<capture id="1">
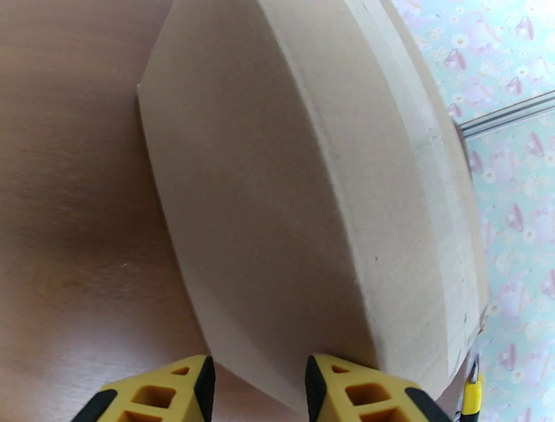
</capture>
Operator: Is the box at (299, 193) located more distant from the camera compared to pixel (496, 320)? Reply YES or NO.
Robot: NO.
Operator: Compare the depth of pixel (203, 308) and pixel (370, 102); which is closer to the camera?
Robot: Pixel (370, 102).
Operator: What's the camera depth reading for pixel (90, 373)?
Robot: Approximately 16.4 centimetres.
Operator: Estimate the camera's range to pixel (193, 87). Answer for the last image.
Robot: Approximately 12.1 centimetres.
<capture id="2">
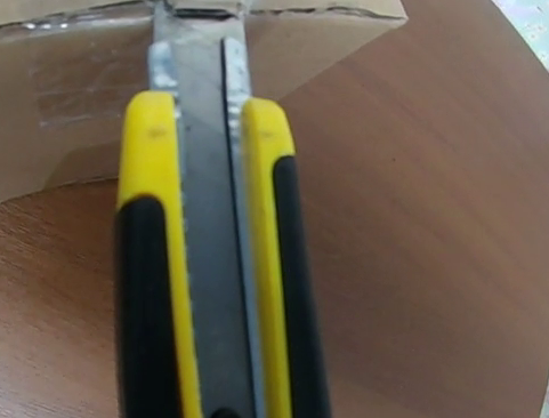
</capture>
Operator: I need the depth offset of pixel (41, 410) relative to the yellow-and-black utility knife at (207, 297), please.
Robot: Approximately 12.4 centimetres.
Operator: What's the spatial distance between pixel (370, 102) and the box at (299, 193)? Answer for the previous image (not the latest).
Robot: Approximately 4.1 centimetres.
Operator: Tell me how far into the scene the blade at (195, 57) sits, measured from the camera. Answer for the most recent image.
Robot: Approximately 8.3 centimetres.
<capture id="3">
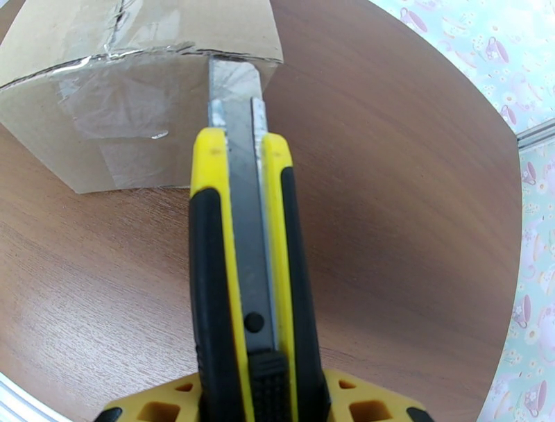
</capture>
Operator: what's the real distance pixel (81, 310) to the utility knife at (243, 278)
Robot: Approximately 20.4 centimetres.
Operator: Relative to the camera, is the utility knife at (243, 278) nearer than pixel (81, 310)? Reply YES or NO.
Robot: YES.
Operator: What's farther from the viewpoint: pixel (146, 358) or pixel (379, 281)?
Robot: Pixel (379, 281).
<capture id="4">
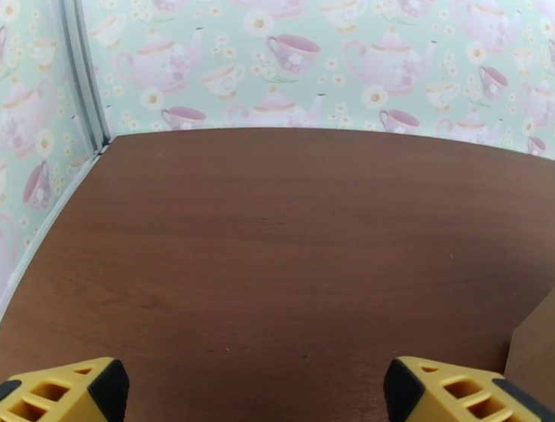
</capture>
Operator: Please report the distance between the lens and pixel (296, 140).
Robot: Approximately 38.5 centimetres.
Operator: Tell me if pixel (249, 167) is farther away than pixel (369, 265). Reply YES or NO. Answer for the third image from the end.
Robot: NO.
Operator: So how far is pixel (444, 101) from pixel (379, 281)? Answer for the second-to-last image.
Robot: Approximately 31.6 centimetres.
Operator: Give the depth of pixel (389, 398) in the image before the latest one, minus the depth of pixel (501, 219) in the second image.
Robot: -34.5 centimetres.
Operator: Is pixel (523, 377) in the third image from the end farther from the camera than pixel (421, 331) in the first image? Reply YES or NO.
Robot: YES.
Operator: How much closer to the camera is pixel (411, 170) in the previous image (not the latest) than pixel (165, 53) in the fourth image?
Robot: 7.1 centimetres.
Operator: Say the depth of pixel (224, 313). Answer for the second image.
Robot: Approximately 7.0 centimetres.
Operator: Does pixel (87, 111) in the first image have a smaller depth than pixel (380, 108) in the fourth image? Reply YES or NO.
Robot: YES.
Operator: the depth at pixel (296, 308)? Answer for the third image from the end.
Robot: Approximately 6.9 centimetres.
